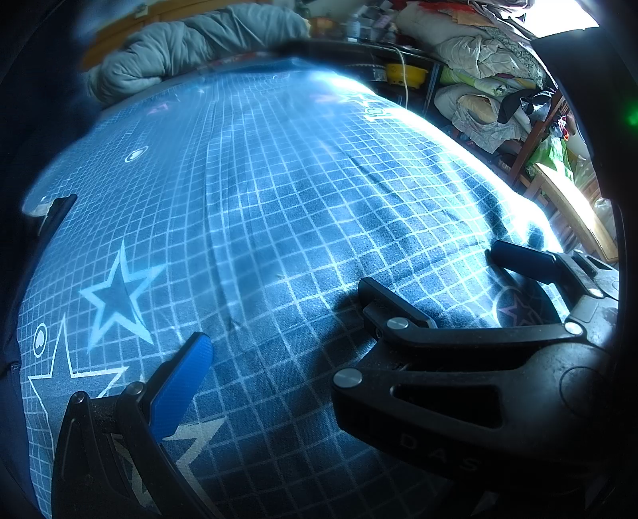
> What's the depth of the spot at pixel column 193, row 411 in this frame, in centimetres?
About 9.0 centimetres
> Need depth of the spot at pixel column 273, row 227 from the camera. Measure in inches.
About 6.1 inches
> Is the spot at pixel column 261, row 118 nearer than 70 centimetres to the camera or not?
Yes
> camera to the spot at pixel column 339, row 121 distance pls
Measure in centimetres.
About 25.1 centimetres
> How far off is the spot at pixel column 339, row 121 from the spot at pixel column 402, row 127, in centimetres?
About 7.4 centimetres
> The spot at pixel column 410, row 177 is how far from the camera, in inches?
About 7.1 inches
